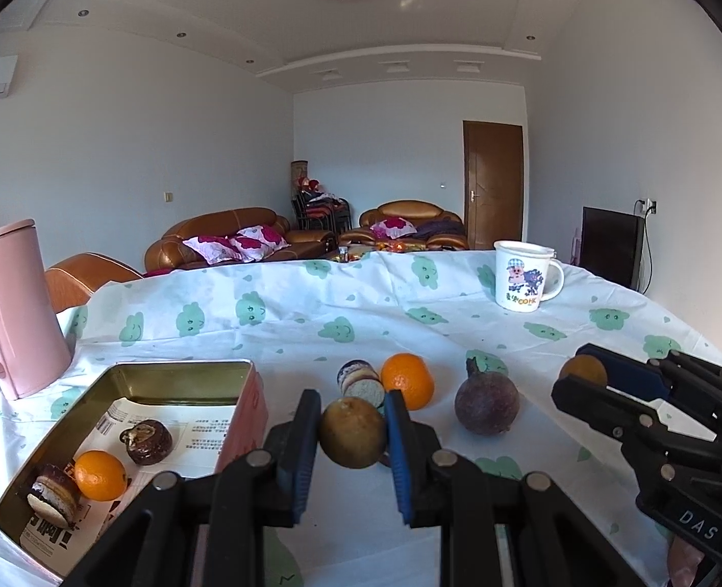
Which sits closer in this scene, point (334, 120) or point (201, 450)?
point (201, 450)

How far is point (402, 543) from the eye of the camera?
123 mm

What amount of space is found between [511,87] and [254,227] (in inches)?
160.99

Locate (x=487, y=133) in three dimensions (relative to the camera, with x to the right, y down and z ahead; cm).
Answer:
(180.3, -231.1, 379.1)

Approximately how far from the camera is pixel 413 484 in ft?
0.222

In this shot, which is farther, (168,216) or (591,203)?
(168,216)

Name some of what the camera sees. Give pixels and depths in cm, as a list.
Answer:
- brownish-green round fruit (352, 433): 9.6 cm
- pink tin (243, 421): 17.0 cm
- tablecloth (309, 319): 42.6 cm

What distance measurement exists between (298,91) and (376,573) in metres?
5.379

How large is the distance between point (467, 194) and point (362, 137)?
5.729ft

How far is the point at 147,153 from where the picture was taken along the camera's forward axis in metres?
2.136

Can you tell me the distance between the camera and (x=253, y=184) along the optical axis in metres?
3.712

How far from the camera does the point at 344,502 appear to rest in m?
0.152

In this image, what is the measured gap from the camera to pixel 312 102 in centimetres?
427.6

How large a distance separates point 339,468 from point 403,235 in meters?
3.494

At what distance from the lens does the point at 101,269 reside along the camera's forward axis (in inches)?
39.23

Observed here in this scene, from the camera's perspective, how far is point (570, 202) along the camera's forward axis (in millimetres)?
2635

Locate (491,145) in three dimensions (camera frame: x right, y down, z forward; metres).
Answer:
(1.859, -2.141, 3.831)

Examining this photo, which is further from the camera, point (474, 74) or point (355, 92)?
point (355, 92)
